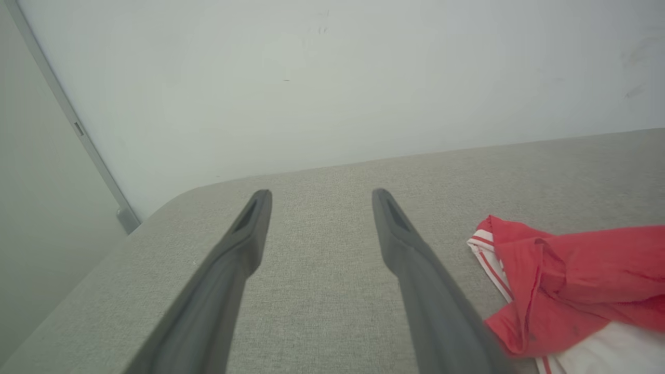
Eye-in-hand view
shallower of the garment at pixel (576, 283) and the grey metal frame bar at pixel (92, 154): garment
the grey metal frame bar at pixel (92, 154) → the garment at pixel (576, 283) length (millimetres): 1055
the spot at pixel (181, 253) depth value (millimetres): 339
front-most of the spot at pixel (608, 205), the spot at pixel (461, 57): spot at pixel (608, 205)
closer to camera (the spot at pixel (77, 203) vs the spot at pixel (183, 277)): spot at pixel (183, 277)
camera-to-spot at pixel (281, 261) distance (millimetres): 290
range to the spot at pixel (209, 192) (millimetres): 512
